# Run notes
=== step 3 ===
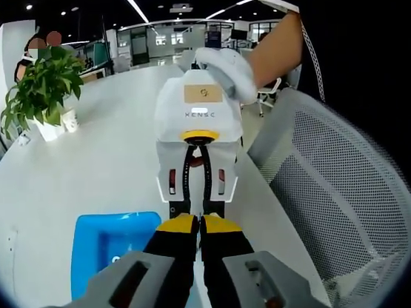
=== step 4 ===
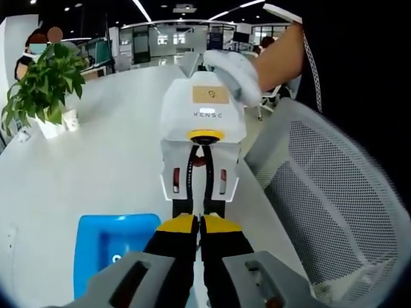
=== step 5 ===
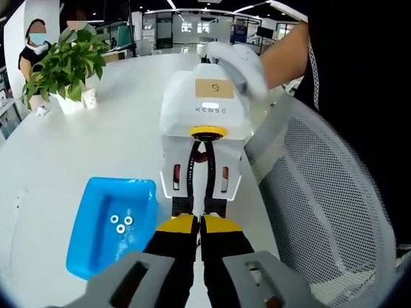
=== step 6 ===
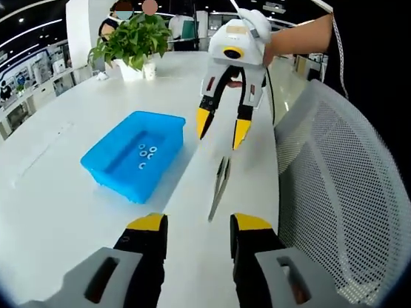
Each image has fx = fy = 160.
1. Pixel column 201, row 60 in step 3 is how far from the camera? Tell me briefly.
Around 10.9 centimetres.
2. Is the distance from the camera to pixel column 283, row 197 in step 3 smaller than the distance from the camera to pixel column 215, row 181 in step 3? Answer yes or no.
no
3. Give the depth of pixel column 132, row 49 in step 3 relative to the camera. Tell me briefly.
About 405.8 centimetres.
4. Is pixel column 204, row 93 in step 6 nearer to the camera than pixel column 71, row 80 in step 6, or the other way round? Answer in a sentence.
Pretty sure it's pixel column 204, row 93 in step 6.
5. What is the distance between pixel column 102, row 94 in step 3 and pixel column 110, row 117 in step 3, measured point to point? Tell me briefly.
~43.1 centimetres
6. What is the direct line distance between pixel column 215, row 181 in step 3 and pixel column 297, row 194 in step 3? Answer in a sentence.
The distance is about 18.2 centimetres.
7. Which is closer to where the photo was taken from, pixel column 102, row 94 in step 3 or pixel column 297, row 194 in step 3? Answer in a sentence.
It looks like pixel column 297, row 194 in step 3 is nearer.
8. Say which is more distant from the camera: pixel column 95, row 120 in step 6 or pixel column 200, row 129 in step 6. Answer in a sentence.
Pixel column 95, row 120 in step 6 is deeper.
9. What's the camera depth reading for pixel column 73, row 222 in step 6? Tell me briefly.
Close to 16.0 centimetres.
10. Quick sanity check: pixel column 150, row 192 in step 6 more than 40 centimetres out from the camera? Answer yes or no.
no
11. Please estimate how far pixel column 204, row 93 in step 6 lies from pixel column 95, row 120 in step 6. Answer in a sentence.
They're about 35.4 centimetres apart.
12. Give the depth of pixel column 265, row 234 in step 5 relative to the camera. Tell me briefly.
21.9 centimetres from the camera.
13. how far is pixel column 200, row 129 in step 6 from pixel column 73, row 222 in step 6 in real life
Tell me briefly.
Around 25.7 centimetres, point to point.
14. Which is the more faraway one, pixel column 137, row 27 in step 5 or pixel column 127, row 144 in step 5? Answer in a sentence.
It would be pixel column 137, row 27 in step 5.
